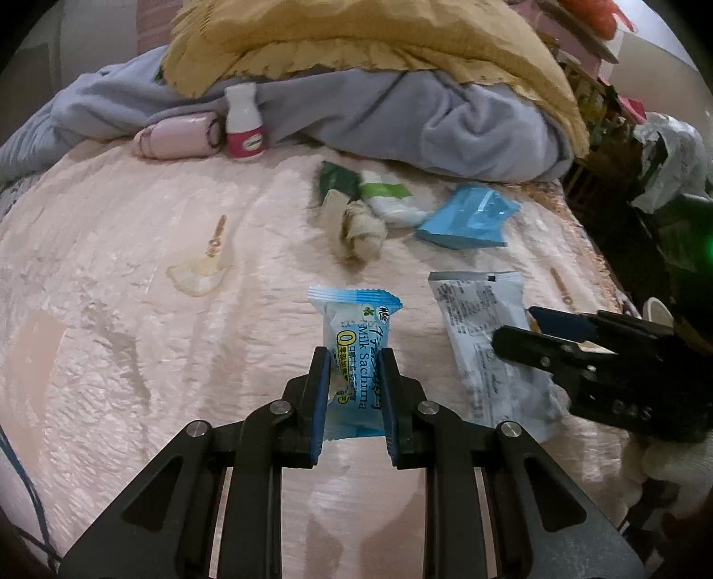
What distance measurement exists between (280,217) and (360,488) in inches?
9.08

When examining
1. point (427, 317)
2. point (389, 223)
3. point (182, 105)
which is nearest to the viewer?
point (427, 317)

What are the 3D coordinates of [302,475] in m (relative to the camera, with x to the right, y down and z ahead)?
(-0.028, 0.103, 0.127)

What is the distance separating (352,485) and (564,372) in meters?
0.126

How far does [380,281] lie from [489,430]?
0.544 ft

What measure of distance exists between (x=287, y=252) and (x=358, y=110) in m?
0.197

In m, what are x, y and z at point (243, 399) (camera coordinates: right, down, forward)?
(-0.068, 0.068, 0.152)

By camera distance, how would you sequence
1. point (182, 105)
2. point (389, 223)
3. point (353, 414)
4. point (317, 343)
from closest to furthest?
point (353, 414)
point (317, 343)
point (389, 223)
point (182, 105)

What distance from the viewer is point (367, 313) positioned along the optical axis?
0.415 ft

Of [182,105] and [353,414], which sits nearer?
[353,414]

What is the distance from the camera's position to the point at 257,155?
1.042 feet

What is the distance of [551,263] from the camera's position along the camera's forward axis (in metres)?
0.252

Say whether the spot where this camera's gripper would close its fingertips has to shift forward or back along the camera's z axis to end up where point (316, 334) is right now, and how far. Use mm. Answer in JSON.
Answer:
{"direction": "forward", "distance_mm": 58}

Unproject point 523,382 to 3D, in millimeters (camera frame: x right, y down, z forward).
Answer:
(104, 56, 137)

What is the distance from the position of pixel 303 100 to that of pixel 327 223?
17.7cm

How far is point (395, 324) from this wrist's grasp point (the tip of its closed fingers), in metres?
0.079

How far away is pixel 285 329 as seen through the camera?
18.8 cm

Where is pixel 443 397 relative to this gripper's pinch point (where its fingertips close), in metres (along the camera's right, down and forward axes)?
(0.061, 0.037, 0.038)

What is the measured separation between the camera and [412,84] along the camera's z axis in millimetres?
251

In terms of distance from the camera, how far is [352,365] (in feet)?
0.373

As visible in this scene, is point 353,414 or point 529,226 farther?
point 529,226

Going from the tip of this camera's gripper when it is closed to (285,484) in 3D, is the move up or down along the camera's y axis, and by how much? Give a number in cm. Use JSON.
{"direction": "down", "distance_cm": 7.3}

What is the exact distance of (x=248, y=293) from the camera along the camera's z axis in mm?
199

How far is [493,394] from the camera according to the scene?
0.449ft

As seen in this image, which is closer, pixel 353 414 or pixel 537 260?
pixel 353 414

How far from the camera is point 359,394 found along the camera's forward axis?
11.1cm

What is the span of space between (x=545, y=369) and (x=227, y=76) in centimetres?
44.9
